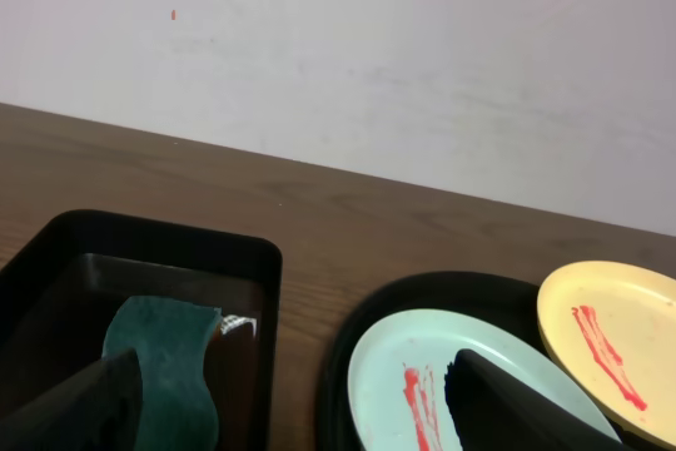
Prompt: Would a person facing the camera need to reach to their right to get the small rectangular black tray near column 21, row 338?
Response: yes

Prompt: Should a rope on the small rectangular black tray near column 21, row 338 be pulled leftwards to centre it in the frame?
Response: no

Prompt: Is a leftward sweep from the image centre the one that risks meeting the plate near column 614, row 307?
Response: no

